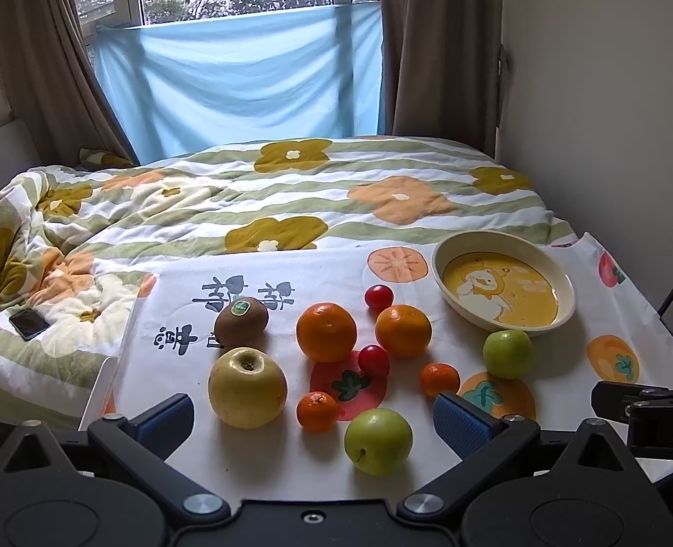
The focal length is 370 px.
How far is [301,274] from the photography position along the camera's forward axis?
0.498 m

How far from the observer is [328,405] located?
31.0 centimetres

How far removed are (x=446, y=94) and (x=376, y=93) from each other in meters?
0.332

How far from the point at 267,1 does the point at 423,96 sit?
31.88 inches

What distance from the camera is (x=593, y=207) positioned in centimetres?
99.6

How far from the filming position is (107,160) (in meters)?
1.474

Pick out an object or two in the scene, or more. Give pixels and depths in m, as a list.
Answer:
- table (621, 314): 0.419 m

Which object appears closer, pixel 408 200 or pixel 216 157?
pixel 408 200

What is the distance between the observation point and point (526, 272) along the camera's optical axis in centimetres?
48.9

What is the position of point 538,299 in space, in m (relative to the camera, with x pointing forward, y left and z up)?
(0.444, -0.269, -0.029)

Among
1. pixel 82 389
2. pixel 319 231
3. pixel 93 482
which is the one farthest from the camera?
pixel 319 231

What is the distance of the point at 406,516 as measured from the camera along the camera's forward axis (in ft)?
0.184

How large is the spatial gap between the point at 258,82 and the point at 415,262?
139.7 centimetres

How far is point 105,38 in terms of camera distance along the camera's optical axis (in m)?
1.214

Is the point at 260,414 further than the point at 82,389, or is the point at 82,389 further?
the point at 82,389

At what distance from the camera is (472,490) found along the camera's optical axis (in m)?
0.063

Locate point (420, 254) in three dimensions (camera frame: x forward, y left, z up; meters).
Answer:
(0.534, -0.122, 0.028)

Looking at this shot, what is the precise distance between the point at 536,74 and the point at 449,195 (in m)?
0.697
